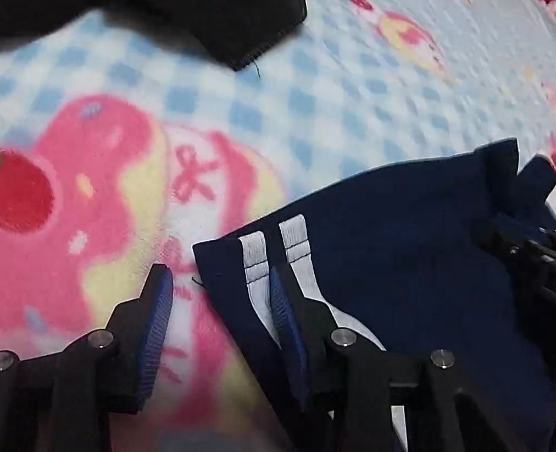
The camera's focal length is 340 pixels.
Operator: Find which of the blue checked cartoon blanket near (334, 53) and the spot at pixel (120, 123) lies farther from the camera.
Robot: I'd go with the blue checked cartoon blanket near (334, 53).
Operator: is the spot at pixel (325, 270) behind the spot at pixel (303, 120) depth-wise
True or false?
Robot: false
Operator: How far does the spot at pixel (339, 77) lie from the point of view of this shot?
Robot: It's roughly 183 millimetres from the lens.
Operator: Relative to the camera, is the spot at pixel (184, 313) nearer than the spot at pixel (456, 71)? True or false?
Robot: true
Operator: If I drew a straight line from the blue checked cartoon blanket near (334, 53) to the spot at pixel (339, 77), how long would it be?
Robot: Straight line: 32 millimetres.
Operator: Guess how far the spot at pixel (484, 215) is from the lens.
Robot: It's roughly 192 millimetres from the lens.
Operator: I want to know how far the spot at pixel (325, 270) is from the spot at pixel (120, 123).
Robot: I'd say 96 millimetres.
